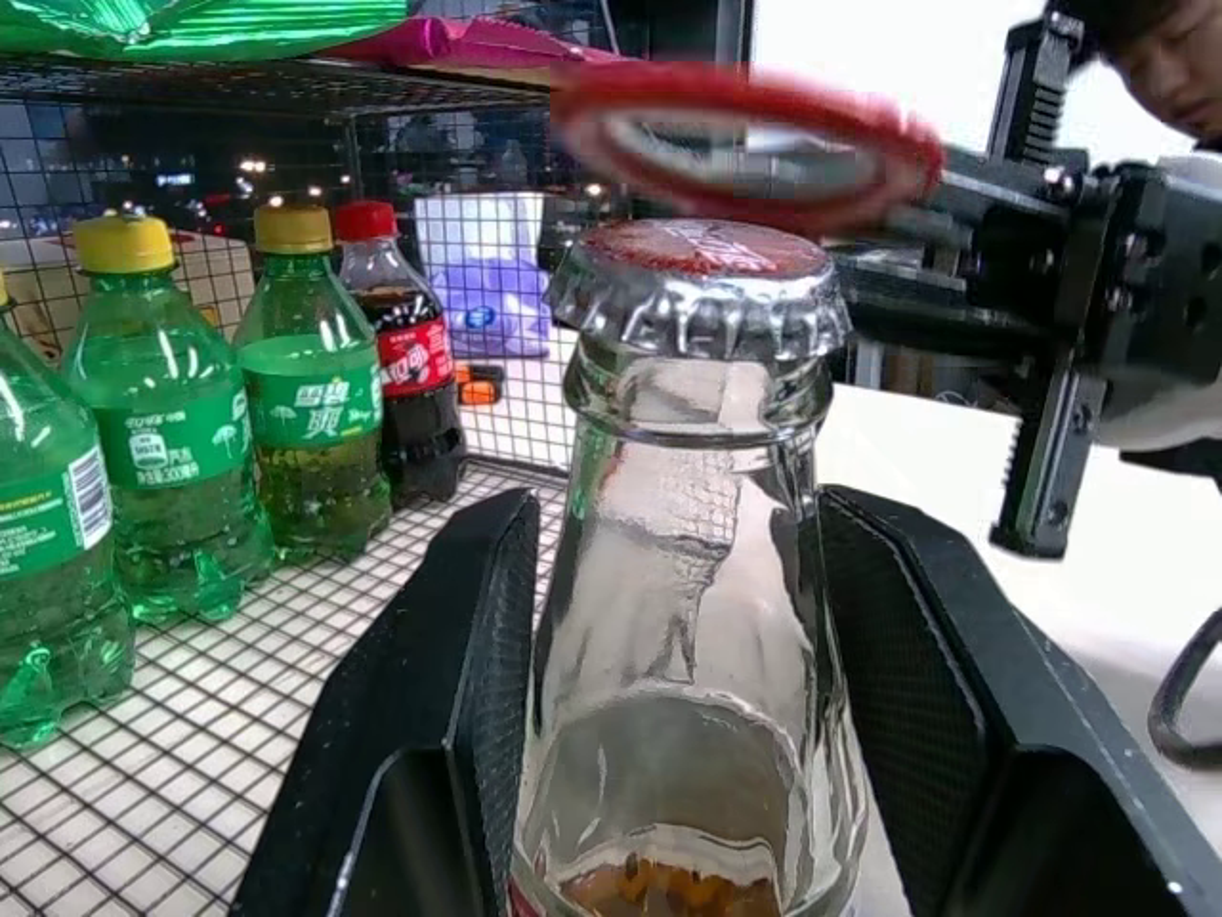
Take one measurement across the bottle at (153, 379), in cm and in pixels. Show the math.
Physical size ≈ 16.1 cm
Edges: (110, 216), (218, 620)
Apparent size = sqrt((218 - 110)^2 + (620 - 216)^2) = 418 px
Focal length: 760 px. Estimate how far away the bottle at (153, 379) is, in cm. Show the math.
Distance from the camera = focal length * physical size / apparent size = 760 * 16.1 / 418 = 29.3 cm
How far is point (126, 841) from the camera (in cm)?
21.6
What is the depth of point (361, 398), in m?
0.331
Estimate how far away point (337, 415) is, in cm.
32.4
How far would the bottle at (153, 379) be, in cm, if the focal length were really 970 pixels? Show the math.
Distance from the camera = focal length * physical size / apparent size = 970 * 16.1 / 418 = 37.4 cm
